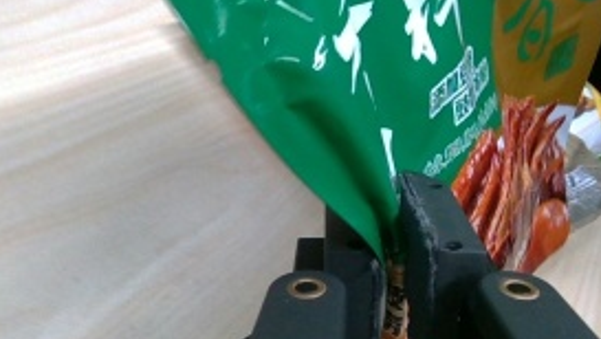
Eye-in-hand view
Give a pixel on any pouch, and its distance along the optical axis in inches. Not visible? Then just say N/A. x=359, y=84, 3.5 in
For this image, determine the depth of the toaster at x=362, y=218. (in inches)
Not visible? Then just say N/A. N/A
